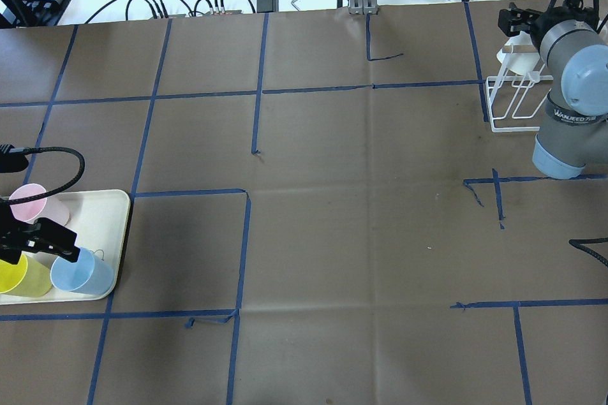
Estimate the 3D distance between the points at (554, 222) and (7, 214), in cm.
84.5
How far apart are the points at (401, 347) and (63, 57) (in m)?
1.03
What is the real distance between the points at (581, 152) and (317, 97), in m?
0.56
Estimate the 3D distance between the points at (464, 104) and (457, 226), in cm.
27.6
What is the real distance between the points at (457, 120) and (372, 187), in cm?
23.5
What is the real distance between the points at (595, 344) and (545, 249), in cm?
17.3
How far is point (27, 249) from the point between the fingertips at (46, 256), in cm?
7.9
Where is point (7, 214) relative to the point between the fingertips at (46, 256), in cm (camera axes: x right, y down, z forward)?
2.5, -6.7, -10.4
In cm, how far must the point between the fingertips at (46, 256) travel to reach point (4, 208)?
13.3
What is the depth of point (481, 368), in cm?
73.9
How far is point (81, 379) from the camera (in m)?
0.77
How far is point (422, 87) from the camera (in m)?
0.98
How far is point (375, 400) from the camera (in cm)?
72.2
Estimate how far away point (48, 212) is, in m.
0.83
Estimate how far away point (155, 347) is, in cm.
77.7
